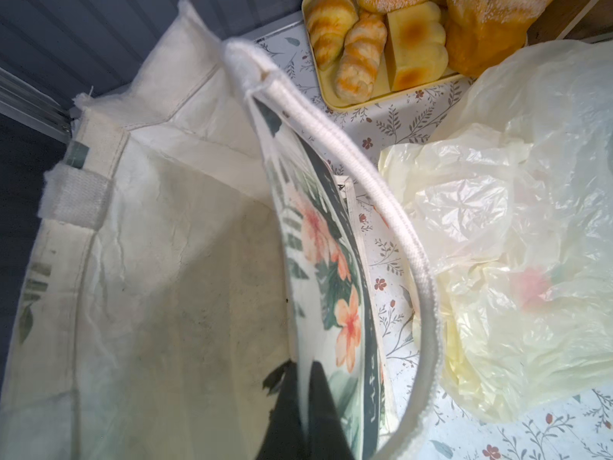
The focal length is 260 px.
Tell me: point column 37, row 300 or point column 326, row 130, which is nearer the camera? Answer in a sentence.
Point column 326, row 130 is nearer.

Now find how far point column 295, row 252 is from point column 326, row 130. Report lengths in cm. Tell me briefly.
approx 4.8 centimetres

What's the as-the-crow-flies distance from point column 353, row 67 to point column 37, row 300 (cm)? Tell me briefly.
Around 41.1 centimetres.

